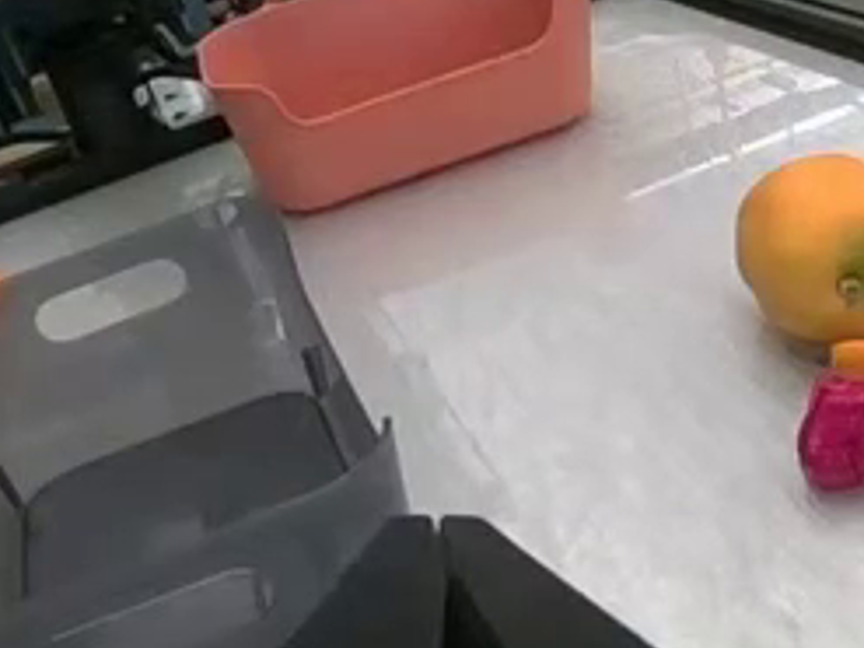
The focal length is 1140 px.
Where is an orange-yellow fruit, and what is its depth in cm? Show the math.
Location: (827, 215)
Edges: (832, 155), (832, 341)
Size in pixels = 341 - 155 = 186 px
Physical size ≈ 6.0 cm
Distance = focal length · physical size / size in pixels = 1140 · 6.0 / 186 = 36.8 cm
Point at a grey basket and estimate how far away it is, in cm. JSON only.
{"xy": [134, 488], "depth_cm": 42.1}
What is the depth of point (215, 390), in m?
0.442
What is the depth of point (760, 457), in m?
0.341
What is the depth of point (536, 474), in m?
0.365
